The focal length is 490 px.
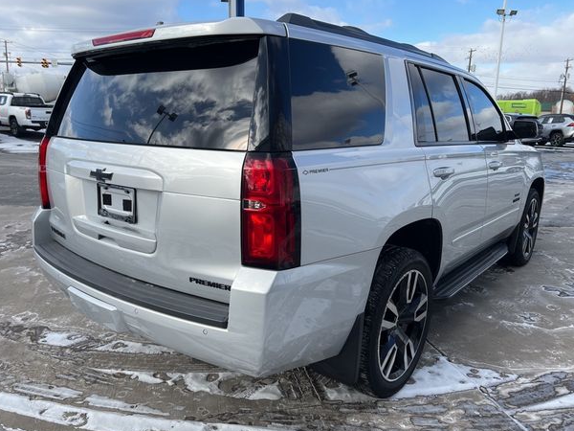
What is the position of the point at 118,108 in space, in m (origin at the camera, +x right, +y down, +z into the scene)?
(-0.89, -0.56, 2.58)

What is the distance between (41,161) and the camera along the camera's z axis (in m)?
3.11

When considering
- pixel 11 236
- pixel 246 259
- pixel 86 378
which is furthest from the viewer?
pixel 11 236

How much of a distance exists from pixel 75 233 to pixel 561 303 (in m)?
4.03

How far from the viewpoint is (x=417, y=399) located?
9.28ft

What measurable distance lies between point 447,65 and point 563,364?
2.25m

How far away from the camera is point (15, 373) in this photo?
2988 mm

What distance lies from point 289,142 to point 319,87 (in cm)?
39

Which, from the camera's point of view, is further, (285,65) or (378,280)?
(378,280)

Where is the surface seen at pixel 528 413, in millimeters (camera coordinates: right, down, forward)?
(1356, 1109, 2729)

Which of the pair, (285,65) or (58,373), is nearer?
(285,65)

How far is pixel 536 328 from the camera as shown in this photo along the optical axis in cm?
382

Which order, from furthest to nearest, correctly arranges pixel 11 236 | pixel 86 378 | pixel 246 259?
pixel 11 236
pixel 86 378
pixel 246 259

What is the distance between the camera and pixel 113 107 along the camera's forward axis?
2613 mm

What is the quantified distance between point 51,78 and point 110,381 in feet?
136

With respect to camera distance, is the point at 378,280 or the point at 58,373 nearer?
the point at 378,280

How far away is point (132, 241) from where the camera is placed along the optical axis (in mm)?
2380

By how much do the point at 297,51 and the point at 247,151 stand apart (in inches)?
21.2

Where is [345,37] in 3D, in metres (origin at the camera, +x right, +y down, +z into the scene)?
(0.30, -0.92, 2.53)

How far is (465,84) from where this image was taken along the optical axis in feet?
13.0

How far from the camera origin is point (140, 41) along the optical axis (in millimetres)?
2396

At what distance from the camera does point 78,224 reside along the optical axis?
2.71 meters

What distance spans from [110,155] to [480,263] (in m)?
3.07
